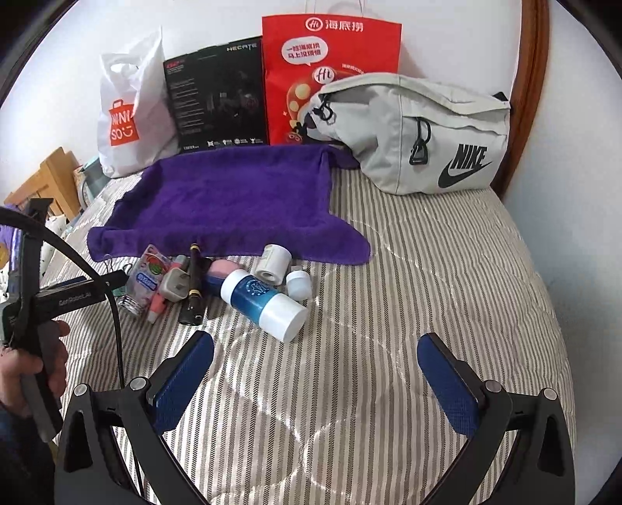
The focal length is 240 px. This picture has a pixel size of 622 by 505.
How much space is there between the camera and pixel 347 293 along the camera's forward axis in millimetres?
235

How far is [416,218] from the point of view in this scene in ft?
1.01

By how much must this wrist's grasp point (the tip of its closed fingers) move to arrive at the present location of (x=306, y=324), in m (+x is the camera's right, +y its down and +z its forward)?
(-0.010, 0.018, 0.085)

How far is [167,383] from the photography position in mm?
64

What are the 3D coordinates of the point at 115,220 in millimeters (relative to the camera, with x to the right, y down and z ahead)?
(-308, -67, 267)

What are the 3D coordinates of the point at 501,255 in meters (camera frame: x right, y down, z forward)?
(0.269, -0.013, 0.271)

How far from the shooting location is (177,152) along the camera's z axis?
1.438ft

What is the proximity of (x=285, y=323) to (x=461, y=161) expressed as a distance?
33.5 cm

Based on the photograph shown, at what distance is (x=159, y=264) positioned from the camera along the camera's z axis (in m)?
0.23

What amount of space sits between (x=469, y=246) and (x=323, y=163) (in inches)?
9.43

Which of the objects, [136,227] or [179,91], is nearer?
[136,227]

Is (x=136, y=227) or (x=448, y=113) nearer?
(x=448, y=113)

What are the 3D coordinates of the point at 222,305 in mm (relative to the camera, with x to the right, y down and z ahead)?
(-94, 42, 223)

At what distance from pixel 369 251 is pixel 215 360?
0.623 feet

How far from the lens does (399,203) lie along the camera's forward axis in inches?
12.91

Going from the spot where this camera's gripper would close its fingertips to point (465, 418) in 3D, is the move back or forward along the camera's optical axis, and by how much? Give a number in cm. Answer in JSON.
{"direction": "back", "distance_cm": 7.2}

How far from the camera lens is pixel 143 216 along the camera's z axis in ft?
1.01

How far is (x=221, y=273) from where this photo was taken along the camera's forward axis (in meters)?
0.23

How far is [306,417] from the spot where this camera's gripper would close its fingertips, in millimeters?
90

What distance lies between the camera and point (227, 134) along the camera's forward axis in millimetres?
414

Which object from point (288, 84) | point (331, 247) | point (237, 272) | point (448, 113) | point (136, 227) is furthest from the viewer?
point (288, 84)

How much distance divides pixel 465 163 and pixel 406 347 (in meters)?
0.29

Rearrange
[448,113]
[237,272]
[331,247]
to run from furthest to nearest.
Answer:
[448,113]
[331,247]
[237,272]

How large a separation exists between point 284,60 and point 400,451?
1.703 ft

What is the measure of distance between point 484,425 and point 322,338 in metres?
0.17

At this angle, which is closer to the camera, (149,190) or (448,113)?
(448,113)

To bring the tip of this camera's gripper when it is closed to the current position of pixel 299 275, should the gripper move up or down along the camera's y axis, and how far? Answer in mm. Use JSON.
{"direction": "up", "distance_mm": 26}
